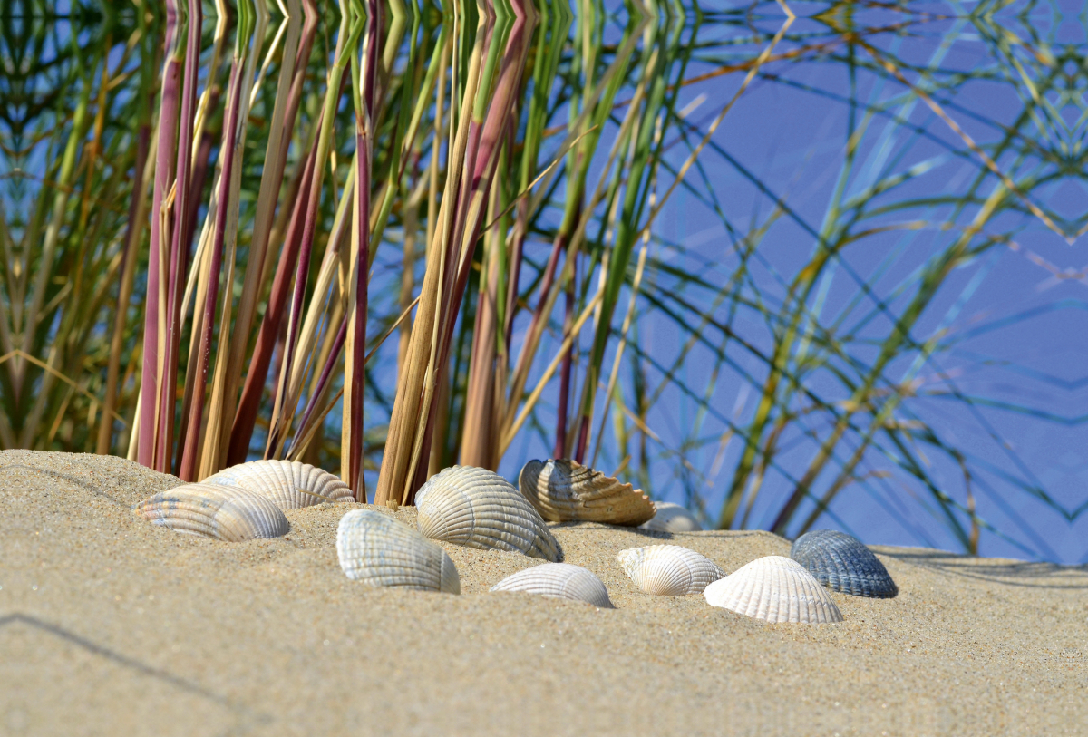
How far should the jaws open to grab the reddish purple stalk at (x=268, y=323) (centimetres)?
About 0.4 centimetres, judging by the image.
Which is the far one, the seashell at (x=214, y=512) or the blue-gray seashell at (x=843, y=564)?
The blue-gray seashell is farther.
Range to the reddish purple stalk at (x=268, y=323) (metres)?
Roughly 0.314 metres.
